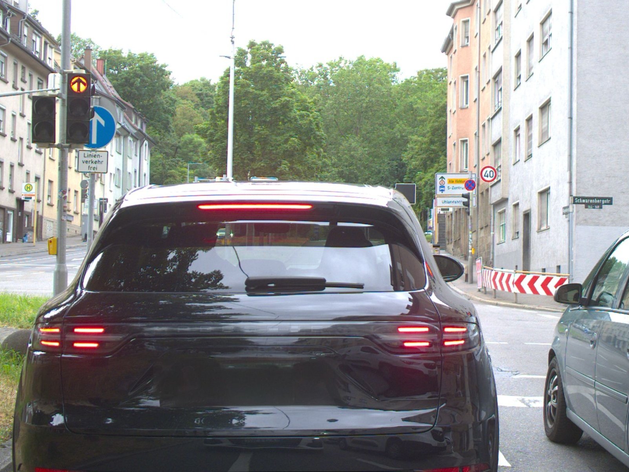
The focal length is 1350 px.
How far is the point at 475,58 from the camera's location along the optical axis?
2549 inches

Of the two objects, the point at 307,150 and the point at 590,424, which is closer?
the point at 590,424

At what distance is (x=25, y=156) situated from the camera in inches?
3040

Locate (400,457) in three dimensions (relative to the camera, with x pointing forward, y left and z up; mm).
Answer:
(4989, -318, -815)

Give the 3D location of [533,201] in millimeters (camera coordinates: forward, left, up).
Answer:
(46159, -7518, 1176)

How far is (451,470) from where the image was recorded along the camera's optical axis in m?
4.97

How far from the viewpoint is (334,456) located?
4.81m

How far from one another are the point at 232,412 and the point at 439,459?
778mm

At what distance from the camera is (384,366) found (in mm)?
4827

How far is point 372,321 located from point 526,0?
45587 mm

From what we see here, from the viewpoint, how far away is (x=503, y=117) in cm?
5388

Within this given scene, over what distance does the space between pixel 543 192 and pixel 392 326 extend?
3997 centimetres

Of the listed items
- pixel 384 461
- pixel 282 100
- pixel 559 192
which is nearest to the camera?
pixel 384 461

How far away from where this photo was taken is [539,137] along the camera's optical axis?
45.9m

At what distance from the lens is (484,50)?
6373 centimetres

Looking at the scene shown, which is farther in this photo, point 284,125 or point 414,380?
point 284,125

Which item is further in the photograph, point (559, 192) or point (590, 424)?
point (559, 192)

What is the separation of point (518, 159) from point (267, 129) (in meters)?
14.4

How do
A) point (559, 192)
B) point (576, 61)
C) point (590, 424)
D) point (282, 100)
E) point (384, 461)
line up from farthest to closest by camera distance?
1. point (282, 100)
2. point (559, 192)
3. point (576, 61)
4. point (590, 424)
5. point (384, 461)

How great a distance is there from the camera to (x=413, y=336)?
4.90 metres

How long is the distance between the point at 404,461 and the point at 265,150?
188ft

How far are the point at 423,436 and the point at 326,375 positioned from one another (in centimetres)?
42

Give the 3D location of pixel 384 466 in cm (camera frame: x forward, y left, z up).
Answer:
(486, -25, -82)
